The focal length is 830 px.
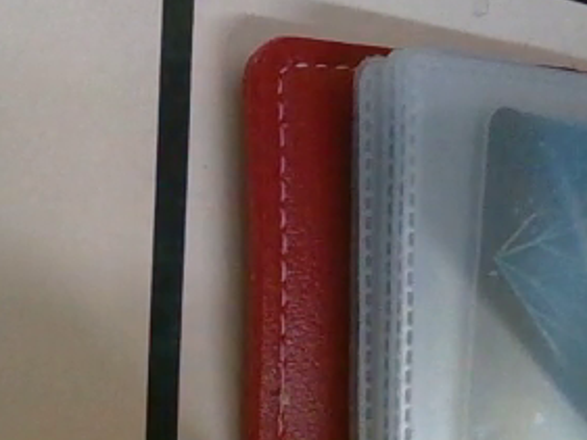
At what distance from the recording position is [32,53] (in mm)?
81

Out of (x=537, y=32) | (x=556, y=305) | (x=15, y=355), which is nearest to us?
(x=15, y=355)

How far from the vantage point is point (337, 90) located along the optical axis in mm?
97

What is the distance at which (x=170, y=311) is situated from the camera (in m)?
0.090

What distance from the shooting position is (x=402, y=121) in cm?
8.9

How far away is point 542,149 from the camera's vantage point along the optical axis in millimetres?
102

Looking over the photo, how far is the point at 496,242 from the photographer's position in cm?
9.7

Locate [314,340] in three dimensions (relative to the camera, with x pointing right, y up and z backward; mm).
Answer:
(2, -14, -94)

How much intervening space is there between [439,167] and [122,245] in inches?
1.39

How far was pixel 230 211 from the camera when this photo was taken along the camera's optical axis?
95 millimetres

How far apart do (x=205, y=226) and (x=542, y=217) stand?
0.041 metres

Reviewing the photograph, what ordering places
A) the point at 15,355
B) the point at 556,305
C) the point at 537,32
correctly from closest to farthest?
the point at 15,355, the point at 556,305, the point at 537,32

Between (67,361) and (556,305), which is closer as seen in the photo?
(67,361)

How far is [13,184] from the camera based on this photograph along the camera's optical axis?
0.080m

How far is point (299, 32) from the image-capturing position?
0.330 feet

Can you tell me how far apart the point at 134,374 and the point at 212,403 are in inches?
0.41

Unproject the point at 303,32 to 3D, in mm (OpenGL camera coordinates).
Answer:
(1, 23, -101)

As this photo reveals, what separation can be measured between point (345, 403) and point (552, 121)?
0.042 meters

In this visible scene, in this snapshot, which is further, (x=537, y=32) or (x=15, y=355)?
(x=537, y=32)

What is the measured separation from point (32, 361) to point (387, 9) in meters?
0.063

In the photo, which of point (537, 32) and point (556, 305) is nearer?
point (556, 305)

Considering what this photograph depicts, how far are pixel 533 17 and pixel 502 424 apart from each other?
6.1 centimetres

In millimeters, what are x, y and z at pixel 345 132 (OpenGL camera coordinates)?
(6, 10, -96)
